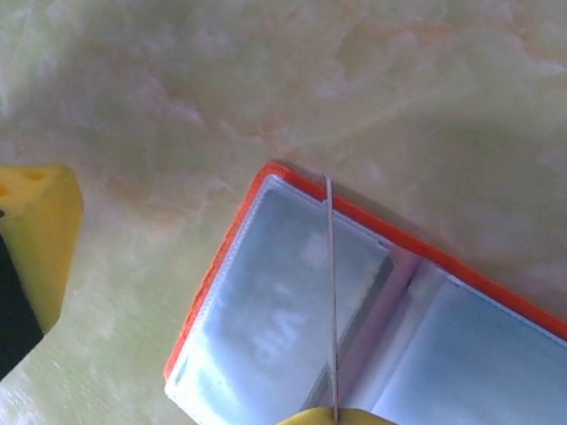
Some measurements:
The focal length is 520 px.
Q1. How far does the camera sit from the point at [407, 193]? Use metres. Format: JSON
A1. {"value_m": 0.175}

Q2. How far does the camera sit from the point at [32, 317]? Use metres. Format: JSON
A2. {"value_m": 0.121}

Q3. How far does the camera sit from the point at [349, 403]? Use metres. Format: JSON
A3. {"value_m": 0.169}

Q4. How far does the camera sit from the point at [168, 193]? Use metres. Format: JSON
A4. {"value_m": 0.219}

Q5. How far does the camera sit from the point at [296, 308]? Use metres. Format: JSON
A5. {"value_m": 0.178}

